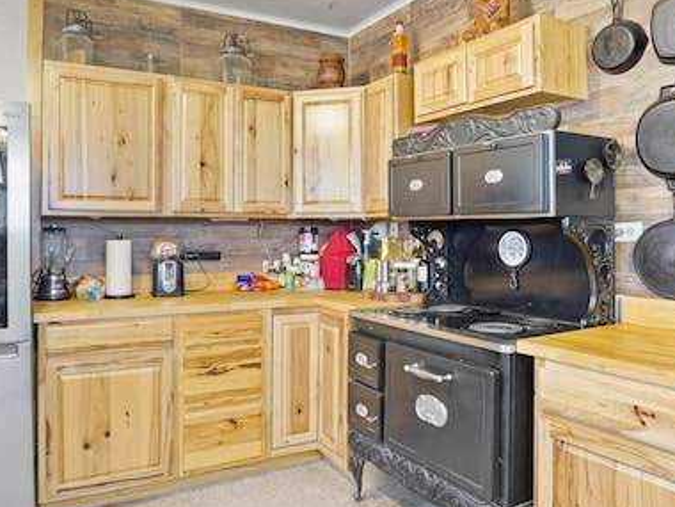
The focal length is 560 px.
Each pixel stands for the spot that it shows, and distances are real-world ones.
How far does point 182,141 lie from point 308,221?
1.06 meters

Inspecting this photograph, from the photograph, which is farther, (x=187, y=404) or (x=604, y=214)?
(x=187, y=404)

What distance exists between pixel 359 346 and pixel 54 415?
141 cm

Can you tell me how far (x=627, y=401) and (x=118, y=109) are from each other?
2545 mm

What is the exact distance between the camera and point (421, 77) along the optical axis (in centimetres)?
286

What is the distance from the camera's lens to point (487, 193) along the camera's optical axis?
2.25m

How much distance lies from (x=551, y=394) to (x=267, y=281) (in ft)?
6.45

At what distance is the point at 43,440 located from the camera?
2.40m

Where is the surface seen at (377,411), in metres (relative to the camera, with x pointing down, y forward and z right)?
(0.70, 2.50, 0.17)

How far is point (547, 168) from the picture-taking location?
2.04 m

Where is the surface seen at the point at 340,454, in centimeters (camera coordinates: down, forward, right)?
(102, 286, 1)

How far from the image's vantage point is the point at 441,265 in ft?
9.27

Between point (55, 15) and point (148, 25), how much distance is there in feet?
1.62

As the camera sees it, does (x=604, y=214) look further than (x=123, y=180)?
No

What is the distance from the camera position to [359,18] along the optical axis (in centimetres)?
367

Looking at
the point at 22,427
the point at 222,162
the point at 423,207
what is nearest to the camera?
the point at 22,427

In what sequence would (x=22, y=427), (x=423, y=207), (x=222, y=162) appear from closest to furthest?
(x=22, y=427) → (x=423, y=207) → (x=222, y=162)

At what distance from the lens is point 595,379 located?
163cm

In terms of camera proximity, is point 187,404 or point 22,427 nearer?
point 22,427

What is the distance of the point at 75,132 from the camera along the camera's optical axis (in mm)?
2710

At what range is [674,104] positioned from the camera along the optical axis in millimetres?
2031

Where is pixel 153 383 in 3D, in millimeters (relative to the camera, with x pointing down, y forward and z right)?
(621, 2631, -888)

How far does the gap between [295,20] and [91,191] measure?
1781 millimetres
